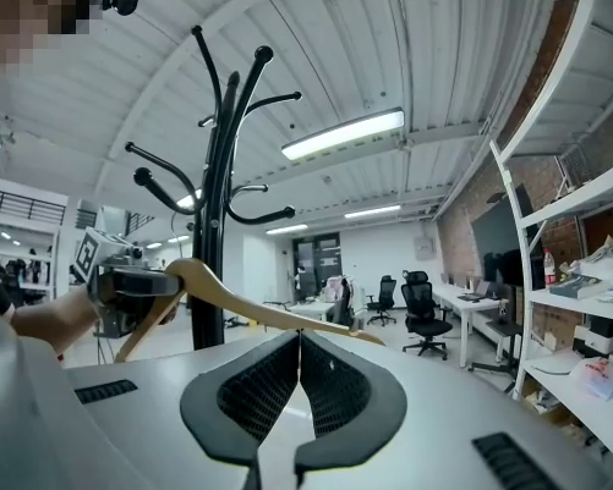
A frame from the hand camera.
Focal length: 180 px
Q: Give me the depth of the rack near (218,174). Use m.
A: approx. 0.26 m
Q: Now find how far the rack near (218,174) is from the spot at pixel (245,213). Use m.
A: approx. 4.70 m
Q: Please report the distance between the lens and the spot at pixel (398,88). Use m.
A: approx. 1.35 m
Q: What's the z-distance of the spot at pixel (323,302) from the camera? Use m.
A: approx. 3.14 m
Q: How far away does the spot at pixel (295,76) sit from the point where this was shot? Use m.
A: approx. 1.27 m
Q: Which is closer to the camera if you compare the spot at pixel (313,175) and the spot at pixel (438,262)?
A: the spot at pixel (313,175)
Q: distance from the spot at pixel (398,88) to the spot at pixel (323,302)? Use m.
A: approx. 3.13 m
